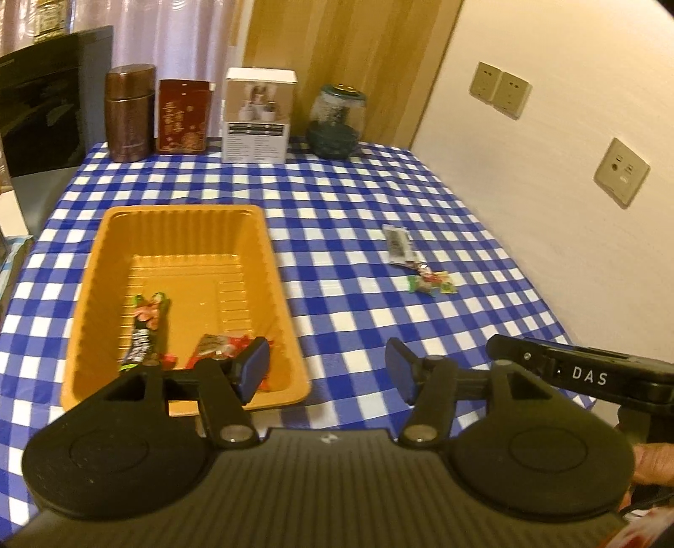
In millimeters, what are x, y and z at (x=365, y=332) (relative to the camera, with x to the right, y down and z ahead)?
(46, 81, 375)

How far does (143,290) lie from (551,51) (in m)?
0.81

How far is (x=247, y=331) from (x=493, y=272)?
0.45 meters

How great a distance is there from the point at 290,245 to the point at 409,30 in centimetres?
63.0

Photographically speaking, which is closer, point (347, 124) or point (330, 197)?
point (330, 197)

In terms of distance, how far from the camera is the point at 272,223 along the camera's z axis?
1.606 feet

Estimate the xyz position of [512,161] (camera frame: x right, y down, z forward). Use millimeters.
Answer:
(388, -220, 551)

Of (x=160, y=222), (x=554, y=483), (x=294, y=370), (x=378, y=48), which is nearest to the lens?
(x=554, y=483)

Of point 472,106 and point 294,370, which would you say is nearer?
point 294,370

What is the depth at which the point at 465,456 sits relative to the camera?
0.161 feet

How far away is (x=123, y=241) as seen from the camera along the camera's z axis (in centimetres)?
34.6

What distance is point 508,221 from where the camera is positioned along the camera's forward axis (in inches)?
22.92

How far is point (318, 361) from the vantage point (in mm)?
333

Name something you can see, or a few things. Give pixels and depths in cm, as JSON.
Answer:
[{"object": "long dark snack bar", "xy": [145, 331], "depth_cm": 26.9}, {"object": "brown canister", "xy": [129, 112], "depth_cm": 46.7}, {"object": "white box", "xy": [258, 116], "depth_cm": 54.8}, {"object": "grey snack packet", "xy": [398, 245], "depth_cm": 48.7}, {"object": "red wrapped snack", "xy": [215, 344], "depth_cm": 27.9}, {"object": "orange tray", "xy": [185, 217], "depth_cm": 37.5}]

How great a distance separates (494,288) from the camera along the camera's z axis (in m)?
0.49

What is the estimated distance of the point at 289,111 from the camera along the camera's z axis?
0.56m

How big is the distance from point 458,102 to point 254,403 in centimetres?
78.5

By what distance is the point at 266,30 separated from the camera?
53.0 centimetres
